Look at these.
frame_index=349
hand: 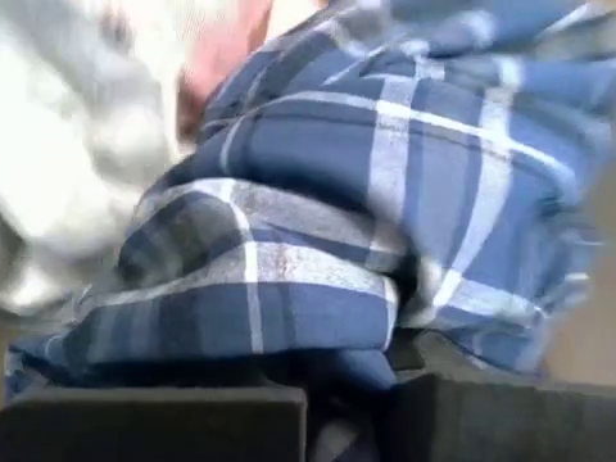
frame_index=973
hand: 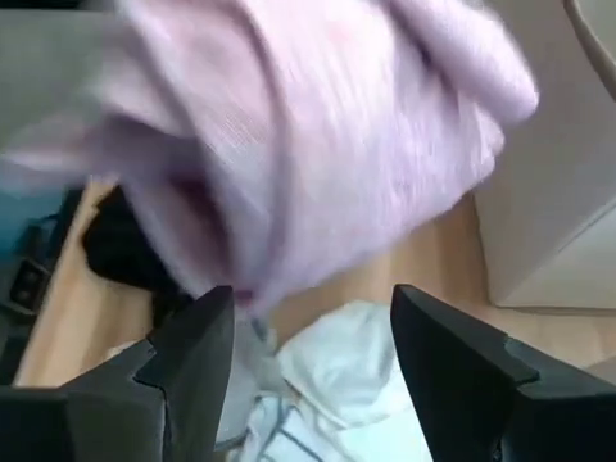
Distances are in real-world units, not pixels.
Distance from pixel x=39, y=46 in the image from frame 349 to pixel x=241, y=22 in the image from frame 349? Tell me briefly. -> Around 10.0 centimetres.
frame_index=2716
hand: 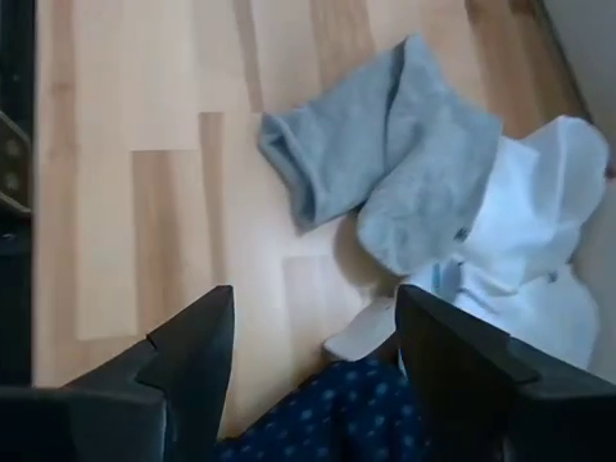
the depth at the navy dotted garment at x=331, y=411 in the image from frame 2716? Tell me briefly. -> I'd estimate 21.5 centimetres.
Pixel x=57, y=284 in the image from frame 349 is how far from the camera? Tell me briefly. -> It's roughly 17.2 centimetres from the lens.
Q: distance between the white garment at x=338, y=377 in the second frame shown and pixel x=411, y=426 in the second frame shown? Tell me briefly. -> I'd say 6.2 centimetres.
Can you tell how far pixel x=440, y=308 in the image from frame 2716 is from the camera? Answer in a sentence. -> Pixel x=440, y=308 in the image from frame 2716 sits about 9.0 centimetres away.
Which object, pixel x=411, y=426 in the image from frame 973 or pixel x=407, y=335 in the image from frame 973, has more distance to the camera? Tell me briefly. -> Probably pixel x=411, y=426 in the image from frame 973.
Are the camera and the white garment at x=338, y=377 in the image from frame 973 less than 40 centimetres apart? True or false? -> true
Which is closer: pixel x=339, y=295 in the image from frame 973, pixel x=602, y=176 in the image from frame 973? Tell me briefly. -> Pixel x=602, y=176 in the image from frame 973, it seems.
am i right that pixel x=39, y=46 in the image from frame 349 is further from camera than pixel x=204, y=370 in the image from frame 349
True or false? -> true
